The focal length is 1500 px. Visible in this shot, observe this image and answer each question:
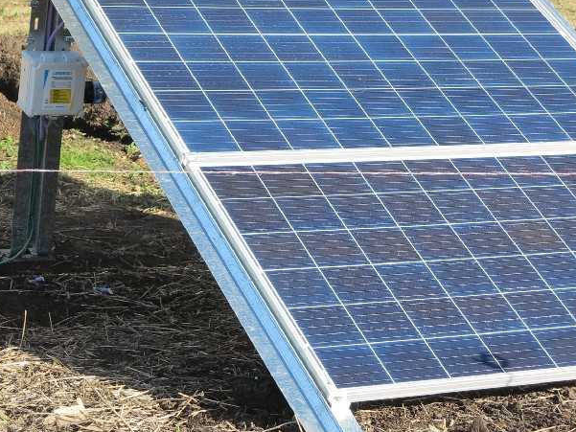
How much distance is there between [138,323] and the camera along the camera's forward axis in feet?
26.7

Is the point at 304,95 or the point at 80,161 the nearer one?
the point at 304,95

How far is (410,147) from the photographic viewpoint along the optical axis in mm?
7735

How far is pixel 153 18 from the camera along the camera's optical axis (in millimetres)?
8440

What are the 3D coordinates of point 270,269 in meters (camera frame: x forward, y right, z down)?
(6.78, -0.08, 0.24)

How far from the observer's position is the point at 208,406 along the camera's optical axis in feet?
22.8

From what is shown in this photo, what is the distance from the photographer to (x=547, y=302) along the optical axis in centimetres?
695

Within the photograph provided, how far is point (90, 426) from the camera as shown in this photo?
6.74 metres

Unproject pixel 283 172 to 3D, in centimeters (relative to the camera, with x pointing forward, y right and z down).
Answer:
(743, -2, -21)

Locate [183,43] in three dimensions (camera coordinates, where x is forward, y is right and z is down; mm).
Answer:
(8271, -568, -943)

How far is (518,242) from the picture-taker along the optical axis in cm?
732

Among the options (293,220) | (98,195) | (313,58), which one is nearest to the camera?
(293,220)

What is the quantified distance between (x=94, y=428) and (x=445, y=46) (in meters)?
3.40

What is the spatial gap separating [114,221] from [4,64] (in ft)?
13.3

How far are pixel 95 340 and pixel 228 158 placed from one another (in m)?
1.25

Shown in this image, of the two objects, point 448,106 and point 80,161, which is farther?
point 80,161

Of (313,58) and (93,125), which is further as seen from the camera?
(93,125)

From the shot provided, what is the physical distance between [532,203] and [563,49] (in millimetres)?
1853

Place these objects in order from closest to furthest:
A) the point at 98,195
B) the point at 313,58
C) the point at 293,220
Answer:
the point at 293,220 < the point at 313,58 < the point at 98,195

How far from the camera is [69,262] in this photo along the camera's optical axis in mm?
9138

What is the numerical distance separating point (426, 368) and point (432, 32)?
10.3 feet

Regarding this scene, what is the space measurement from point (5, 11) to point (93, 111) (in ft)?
24.1

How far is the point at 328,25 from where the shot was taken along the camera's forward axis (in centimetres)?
881
